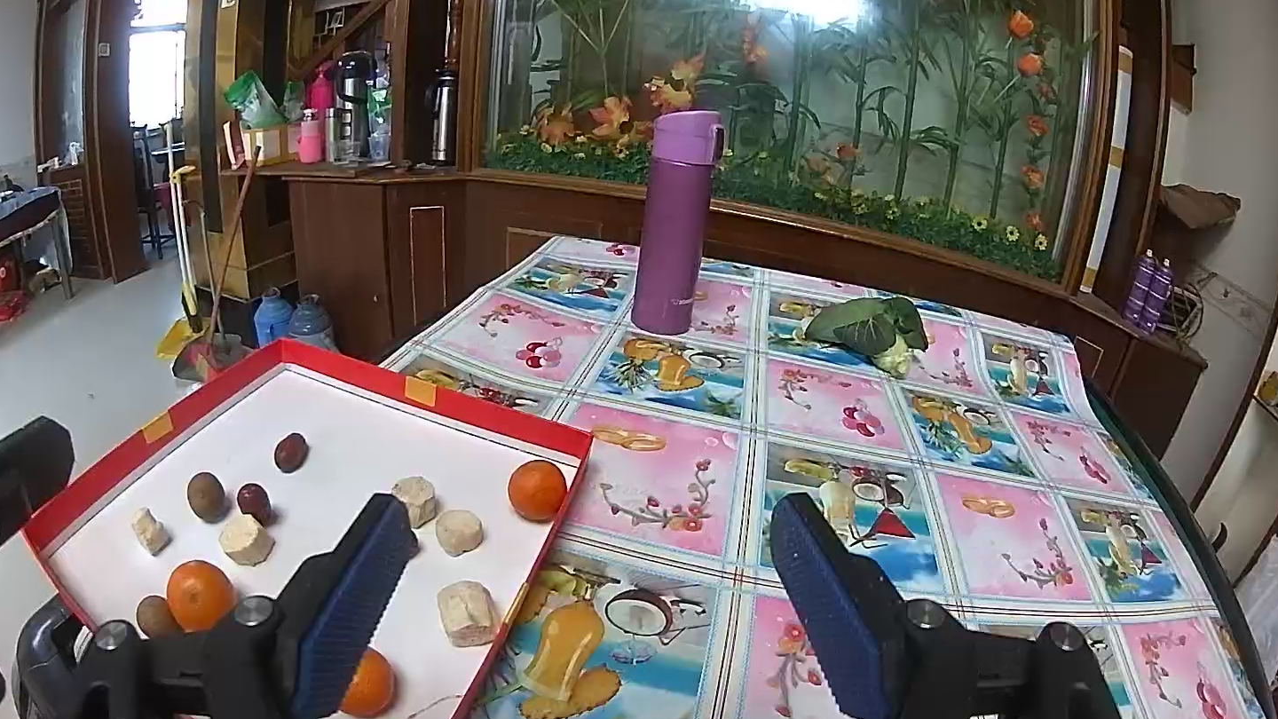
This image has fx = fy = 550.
Input: If this image were split down the middle into two tiles, which tile would lack the orange at [196, 592], right or left?
Output: Right.
Input: If objects were handed over in order from the top of the image to the bottom, which of the purple flask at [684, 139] or the orange at [196, 592] would be handed over last?
Output: The orange.
Input: Assuming identical actual sizes, which would cover fewer pixels: the orange at [196, 592] or the purple flask?
Output: The purple flask.
Input: If the two objects were slid sideways until they lined up along the camera's line of sight, which would block the other from view, the orange at [196, 592] or the purple flask?
Output: The orange.
Input: Counting sideways only, which of the orange at [196, 592] or the purple flask sits farther from the right side of the frame?
Output: The orange.
Input: If paint floods the photo upward from the bottom, does the purple flask stay clear of it longer than the orange at [196, 592]?
Output: Yes.
